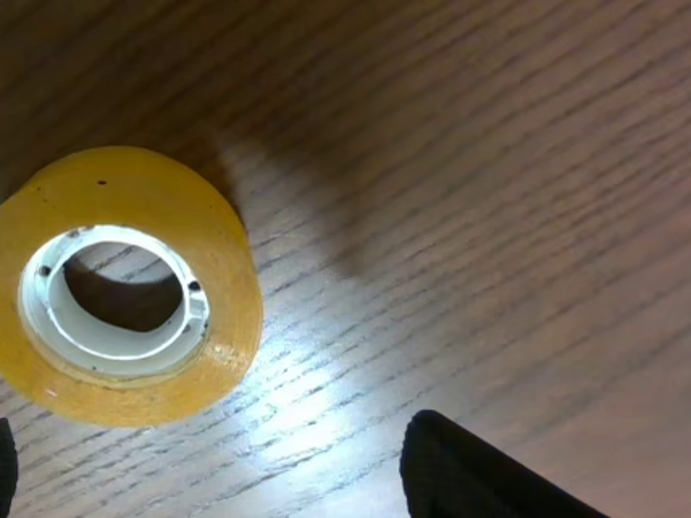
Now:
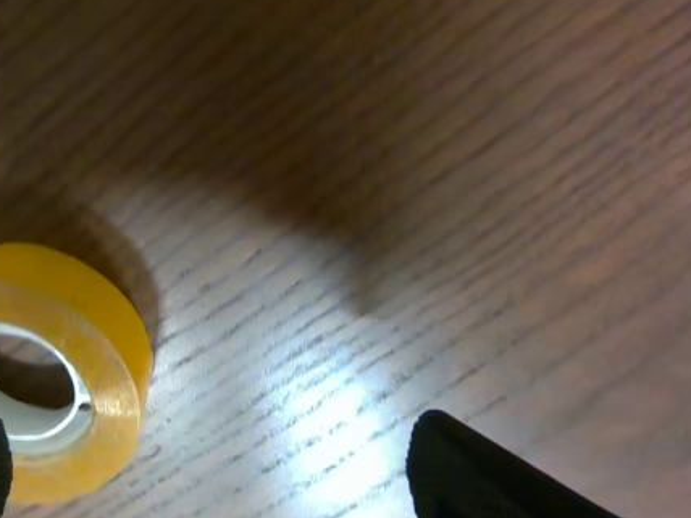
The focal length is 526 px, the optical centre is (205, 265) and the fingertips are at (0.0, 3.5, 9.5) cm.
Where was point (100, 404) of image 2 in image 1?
[219, 321]
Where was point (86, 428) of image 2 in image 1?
[194, 348]
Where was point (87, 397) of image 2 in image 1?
[204, 313]
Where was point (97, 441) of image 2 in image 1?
[207, 361]
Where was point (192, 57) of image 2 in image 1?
out of view
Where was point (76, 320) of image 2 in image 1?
[210, 230]
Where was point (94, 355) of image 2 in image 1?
[224, 268]
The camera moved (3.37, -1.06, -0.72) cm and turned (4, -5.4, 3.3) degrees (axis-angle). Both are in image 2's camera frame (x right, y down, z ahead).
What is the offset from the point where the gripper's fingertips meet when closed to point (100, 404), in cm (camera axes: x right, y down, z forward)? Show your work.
In image 1: (219, 321)
Lens distortion: small
Corrected for the turn = (219, 321) rotated by (-4, 5.4, -3.3) degrees = (274, 357)
Parallax in x = 274 - 100 = 174 px
Pixels from centre = 274 - 205 = 69 px
Depth = (focal length × move right - pixels from centre × move ahead) / parallax = (526 × 3.37 - 69 × (-0.72)) / 174 = (1772.62 - (-49.68)) / 174 = 1822.3 / 174 = 10.5 cm
Right of the camera = (x - centre x) × depth / focal length = (100 - 205) × 10.5 / 526 = -2.1 cm
Down from the camera = (y - centre y) × depth / focal length = (404 - 265) × 10.5 / 526 = 2.8 cm
Offset = (right, down, depth) - fingertips = (-2.1, 2.8, 10.5) - (0.0, 3.5, 9.5) = (-2.1, -0.7, 1.0) cm
Would the fingertips close on that exact spot? maybe
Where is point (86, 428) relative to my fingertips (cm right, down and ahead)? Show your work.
In image 1: (194, 348)
Lens distortion: small
Corrected for the turn = (194, 348) rotated by (-4, 5.4, -3.3) degrees = (250, 385)
Parallax in x = 250 - 86 = 164 px
Pixels from centre = 250 - 205 = 45 px
Depth = (focal length × move right - pixels from centre × move ahead) / parallax = (526 × 3.37 - 45 × (-0.72)) / 164 = (1772.62 - (-32.4)) / 164 = 1805.02 / 164 = 11.0 cm
Right of the camera = (x - centre x) × depth / focal length = (86 - 205) × 11.0 / 526 = -2.5 cm
Down from the camera = (y - centre y) × depth / focal length = (428 - 265) × 11.0 / 526 = 3.4 cm
Offset = (right, down, depth) - fingertips = (-2.5, 3.4, 11.0) - (0.0, 3.5, 9.5) = (-2.5, -0.1, 1.5) cm
Would the fingertips close on that exact spot? maybe
